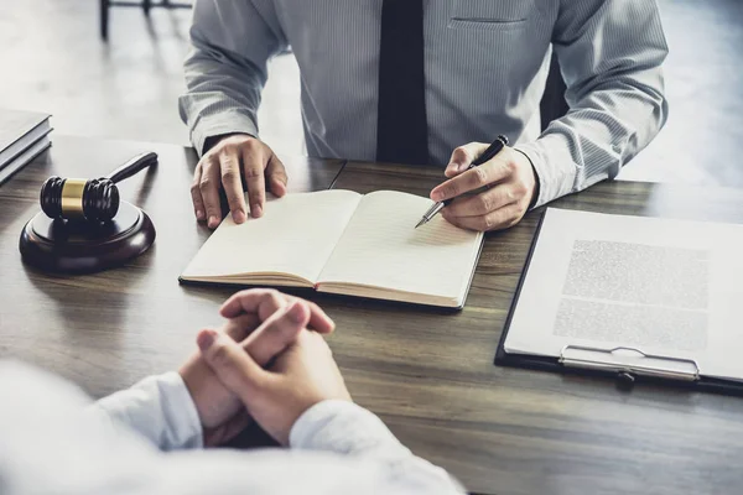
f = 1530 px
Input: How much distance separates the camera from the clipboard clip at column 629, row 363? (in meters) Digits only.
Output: 1.35
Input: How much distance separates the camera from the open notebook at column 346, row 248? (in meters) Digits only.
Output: 1.54
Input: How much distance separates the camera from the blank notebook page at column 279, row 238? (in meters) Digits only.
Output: 1.57
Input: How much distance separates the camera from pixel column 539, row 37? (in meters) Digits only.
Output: 1.91
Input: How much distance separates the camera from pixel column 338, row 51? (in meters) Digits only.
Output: 1.95
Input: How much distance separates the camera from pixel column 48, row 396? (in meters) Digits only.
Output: 1.10
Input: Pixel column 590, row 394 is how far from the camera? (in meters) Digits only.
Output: 1.33
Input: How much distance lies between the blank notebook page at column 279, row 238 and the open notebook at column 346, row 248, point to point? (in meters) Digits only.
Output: 0.08
